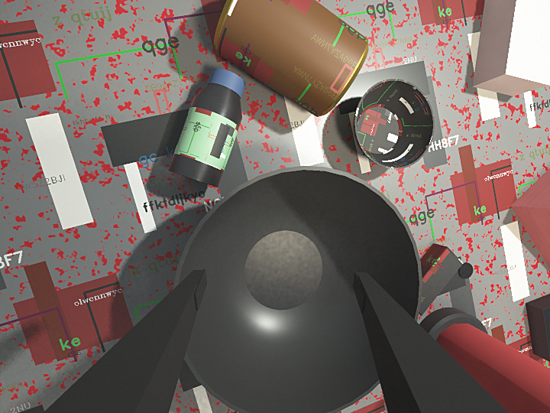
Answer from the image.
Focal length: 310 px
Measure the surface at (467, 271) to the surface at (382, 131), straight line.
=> 19 centimeters
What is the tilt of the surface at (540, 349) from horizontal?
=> 90 degrees
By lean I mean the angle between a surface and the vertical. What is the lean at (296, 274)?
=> 90 degrees
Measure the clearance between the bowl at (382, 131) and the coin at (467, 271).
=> 15 centimeters
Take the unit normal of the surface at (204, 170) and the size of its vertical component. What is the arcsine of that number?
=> 72 degrees
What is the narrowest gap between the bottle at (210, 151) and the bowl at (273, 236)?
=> 2 centimeters
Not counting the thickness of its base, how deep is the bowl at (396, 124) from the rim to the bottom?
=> 3 centimeters
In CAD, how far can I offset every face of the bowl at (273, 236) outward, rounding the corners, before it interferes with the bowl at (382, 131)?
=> 4 centimeters
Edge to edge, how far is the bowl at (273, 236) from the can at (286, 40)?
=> 6 centimeters
